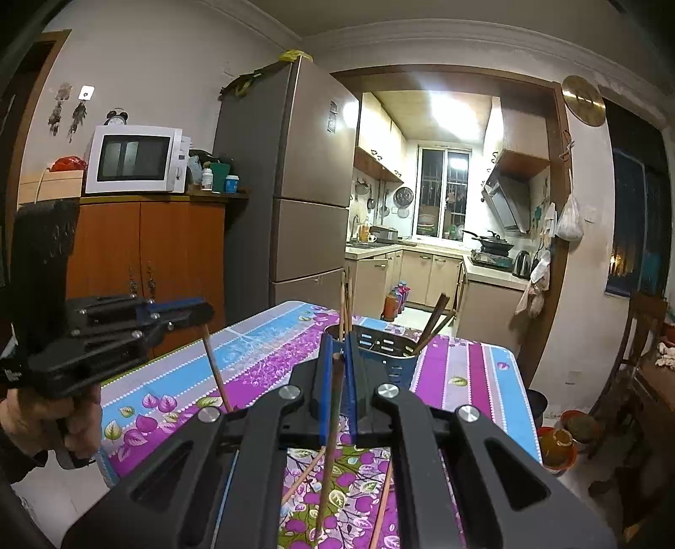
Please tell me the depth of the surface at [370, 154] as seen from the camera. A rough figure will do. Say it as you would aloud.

Two hundred sixteen centimetres.

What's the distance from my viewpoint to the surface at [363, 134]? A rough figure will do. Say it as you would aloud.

One hundred ninety-seven centimetres.

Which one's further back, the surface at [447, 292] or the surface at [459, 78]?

The surface at [447, 292].

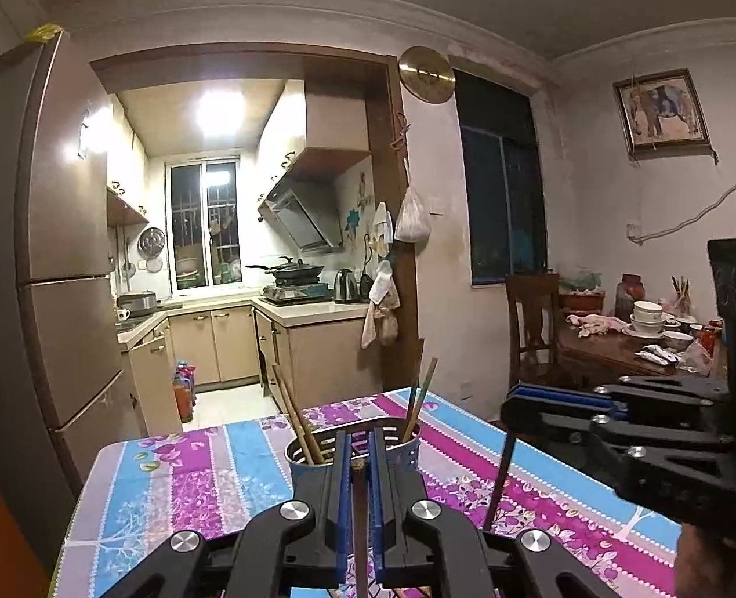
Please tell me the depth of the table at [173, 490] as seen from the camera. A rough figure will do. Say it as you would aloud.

Forty-four centimetres.

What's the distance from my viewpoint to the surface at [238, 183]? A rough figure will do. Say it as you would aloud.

Three hundred forty-four centimetres.

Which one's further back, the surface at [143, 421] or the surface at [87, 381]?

The surface at [143, 421].

